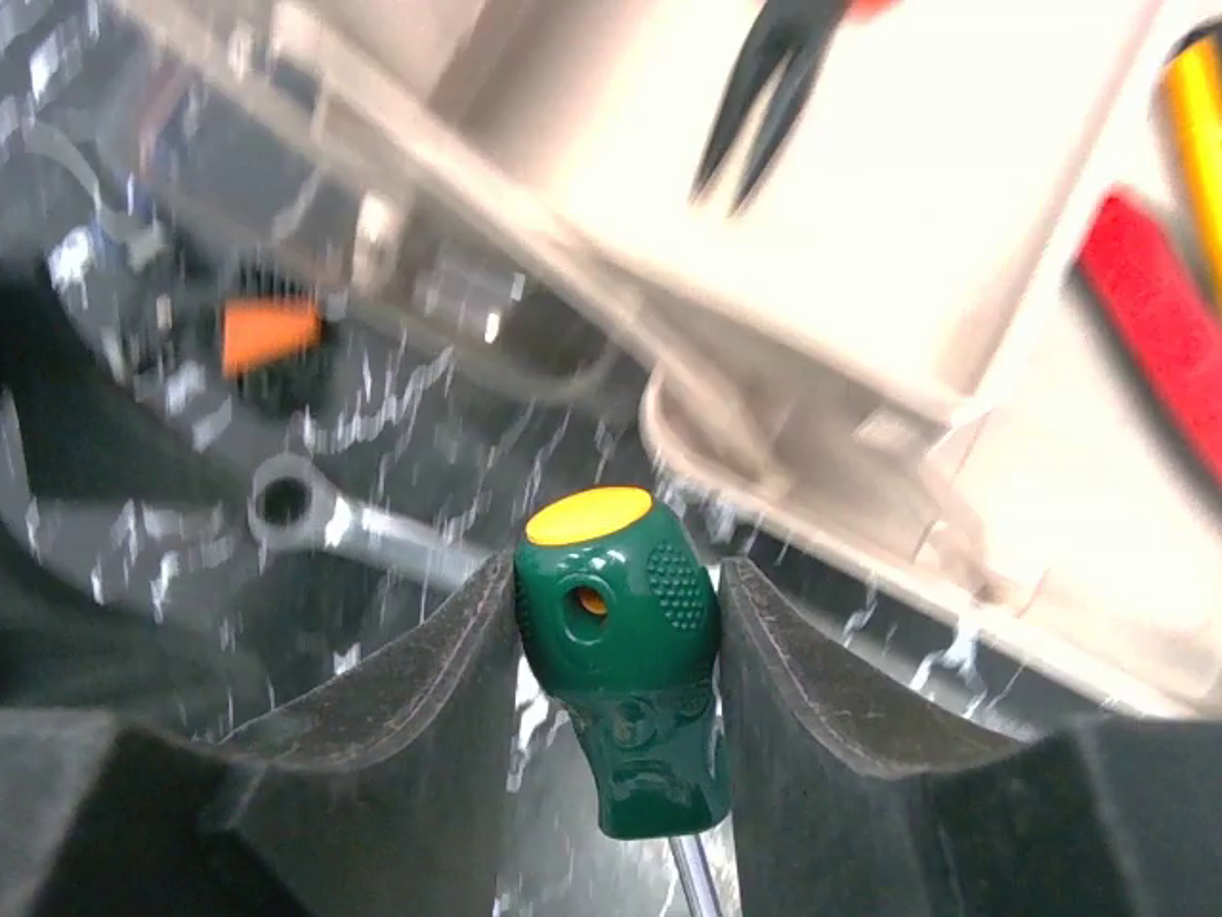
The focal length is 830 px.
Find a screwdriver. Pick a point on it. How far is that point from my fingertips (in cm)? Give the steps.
Where the fingertips would meet: pixel (621, 573), depth ≈ 14.9 cm
Screwdriver: pixel (619, 671), depth ≈ 12.8 cm
Ahead = object depth - fingertip depth = 12.8 - 14.9 = -2.1 cm
Right of the fingertips ≈ 0.0 cm
Down from the fingertips ≈ 1.3 cm
Distance = √(ahead² + right² + down²) = √((-2.1)² + 0.0² + 1.3²) = 2.5 cm
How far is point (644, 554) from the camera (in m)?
0.127
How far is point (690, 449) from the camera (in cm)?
22.8
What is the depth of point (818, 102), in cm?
21.6
